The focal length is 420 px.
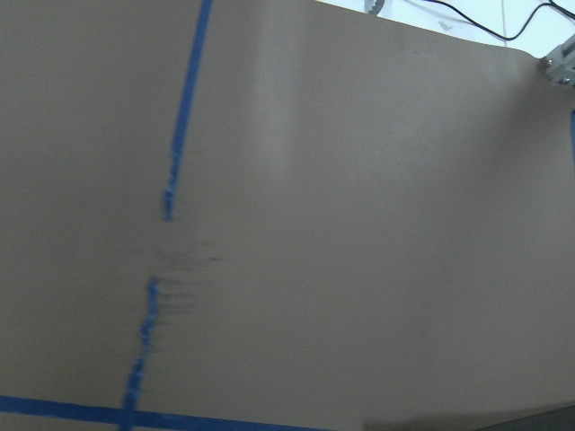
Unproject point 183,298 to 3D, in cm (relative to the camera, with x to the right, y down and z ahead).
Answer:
(-8.0, 6.2, 32.2)

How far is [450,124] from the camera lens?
0.42 m

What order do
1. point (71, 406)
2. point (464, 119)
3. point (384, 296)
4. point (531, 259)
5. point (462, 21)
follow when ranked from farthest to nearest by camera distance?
point (462, 21) > point (464, 119) > point (531, 259) > point (384, 296) > point (71, 406)

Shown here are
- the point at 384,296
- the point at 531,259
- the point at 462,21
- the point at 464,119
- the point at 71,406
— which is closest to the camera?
the point at 71,406

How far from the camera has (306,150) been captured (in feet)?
1.24

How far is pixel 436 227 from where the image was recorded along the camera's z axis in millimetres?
380

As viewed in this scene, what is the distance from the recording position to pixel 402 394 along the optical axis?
1.087 feet

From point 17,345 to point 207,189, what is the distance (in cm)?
17.7

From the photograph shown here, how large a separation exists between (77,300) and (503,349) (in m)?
0.35

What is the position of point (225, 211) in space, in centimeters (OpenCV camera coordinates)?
(-5.2, -0.5, 34.8)

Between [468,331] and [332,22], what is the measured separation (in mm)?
323

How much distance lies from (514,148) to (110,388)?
1.389ft

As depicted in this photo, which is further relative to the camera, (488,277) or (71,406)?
(488,277)

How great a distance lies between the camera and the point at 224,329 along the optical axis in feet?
1.05

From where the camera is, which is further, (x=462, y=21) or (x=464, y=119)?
(x=462, y=21)

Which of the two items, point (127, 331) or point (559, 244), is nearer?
point (127, 331)

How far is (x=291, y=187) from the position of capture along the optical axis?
0.36 metres

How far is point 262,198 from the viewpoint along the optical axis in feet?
1.17

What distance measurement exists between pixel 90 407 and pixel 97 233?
125 millimetres

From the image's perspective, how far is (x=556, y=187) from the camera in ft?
1.38

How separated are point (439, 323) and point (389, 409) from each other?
83 mm

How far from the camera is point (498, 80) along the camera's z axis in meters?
0.45

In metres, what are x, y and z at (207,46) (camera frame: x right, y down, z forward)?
(-0.075, -0.161, 0.391)
